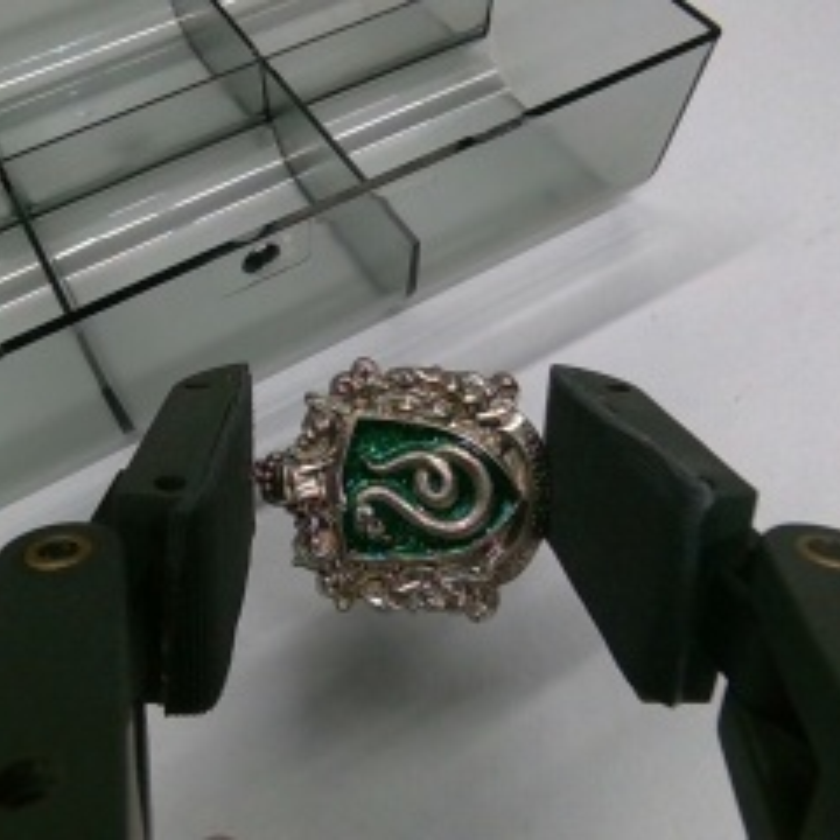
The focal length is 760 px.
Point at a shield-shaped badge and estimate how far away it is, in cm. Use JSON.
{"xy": [414, 495], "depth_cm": 9.0}
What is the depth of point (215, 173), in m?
0.172
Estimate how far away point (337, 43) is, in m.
0.168
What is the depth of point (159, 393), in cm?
13.2
